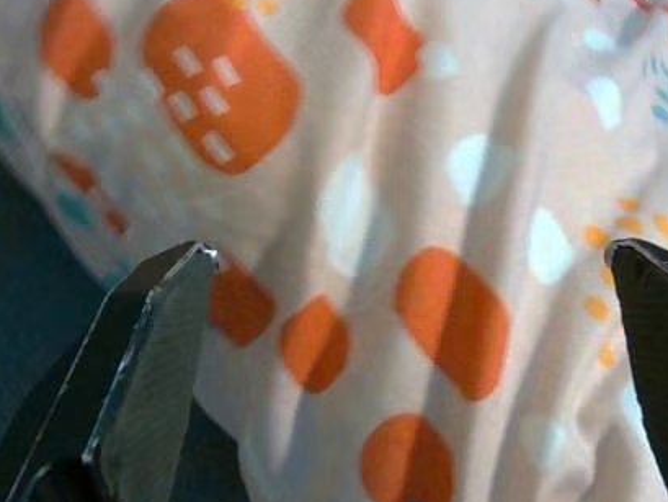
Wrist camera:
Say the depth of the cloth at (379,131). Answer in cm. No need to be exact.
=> 16cm
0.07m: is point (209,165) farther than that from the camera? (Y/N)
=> Y
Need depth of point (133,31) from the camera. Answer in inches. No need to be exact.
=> 6in
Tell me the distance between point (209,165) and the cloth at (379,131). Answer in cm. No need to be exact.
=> 4cm
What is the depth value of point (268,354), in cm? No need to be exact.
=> 16cm
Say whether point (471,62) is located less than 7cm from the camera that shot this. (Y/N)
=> N
